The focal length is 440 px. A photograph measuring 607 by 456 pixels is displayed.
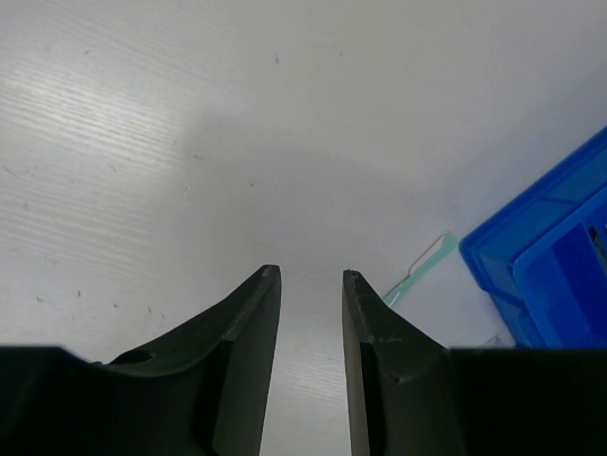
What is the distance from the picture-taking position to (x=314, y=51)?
0.346m

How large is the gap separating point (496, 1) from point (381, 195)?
0.197 meters

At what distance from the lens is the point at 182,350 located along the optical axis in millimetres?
80

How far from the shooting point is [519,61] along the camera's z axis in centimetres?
38.9

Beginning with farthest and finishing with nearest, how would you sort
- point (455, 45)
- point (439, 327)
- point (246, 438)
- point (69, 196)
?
point (439, 327) > point (455, 45) > point (69, 196) > point (246, 438)

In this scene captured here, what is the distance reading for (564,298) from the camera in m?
0.440

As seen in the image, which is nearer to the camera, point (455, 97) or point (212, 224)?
point (212, 224)

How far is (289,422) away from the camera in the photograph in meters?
0.395

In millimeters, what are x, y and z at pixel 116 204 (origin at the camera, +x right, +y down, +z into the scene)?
(-137, -17, 332)

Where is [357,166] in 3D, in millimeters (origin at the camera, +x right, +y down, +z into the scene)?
(45, -51, 370)

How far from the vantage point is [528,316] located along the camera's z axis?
34.5 cm

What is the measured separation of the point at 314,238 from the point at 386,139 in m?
0.104

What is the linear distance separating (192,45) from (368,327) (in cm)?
29.5

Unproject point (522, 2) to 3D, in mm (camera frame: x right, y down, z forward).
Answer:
(195, -200, 380)

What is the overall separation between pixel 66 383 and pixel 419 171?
0.373m

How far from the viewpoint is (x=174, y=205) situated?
0.341 m

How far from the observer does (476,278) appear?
1.343 feet

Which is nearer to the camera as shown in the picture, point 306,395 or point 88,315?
point 88,315

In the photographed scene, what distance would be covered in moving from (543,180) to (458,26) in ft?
0.535

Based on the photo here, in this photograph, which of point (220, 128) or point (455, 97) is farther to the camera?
point (455, 97)

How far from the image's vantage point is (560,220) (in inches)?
13.20

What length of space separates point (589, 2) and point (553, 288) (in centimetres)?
27.4

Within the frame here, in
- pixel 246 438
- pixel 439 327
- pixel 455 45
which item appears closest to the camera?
pixel 246 438
